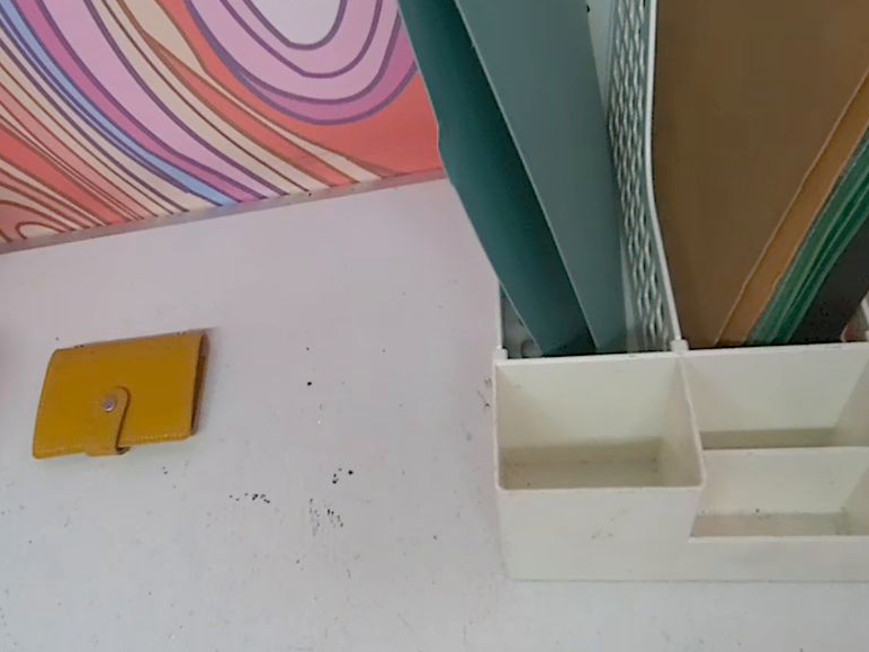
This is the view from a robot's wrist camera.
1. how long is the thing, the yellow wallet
4.2 inches
